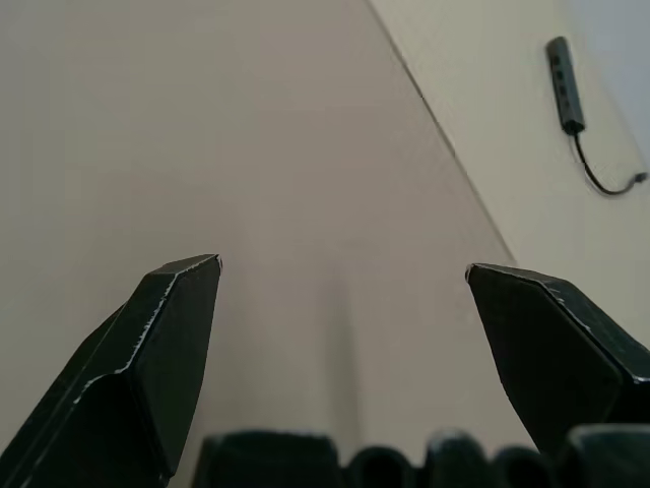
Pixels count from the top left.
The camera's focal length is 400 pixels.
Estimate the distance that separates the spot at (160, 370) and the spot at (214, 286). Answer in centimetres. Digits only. 3.8
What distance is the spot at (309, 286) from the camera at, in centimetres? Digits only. 17.5
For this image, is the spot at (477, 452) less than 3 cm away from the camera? nope
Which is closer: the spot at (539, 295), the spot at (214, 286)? spot at (539, 295)
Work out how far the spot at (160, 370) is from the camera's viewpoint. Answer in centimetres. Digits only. 6.3
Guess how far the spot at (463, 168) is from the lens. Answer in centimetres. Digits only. 26.8
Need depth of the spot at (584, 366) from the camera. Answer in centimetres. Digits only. 6.1
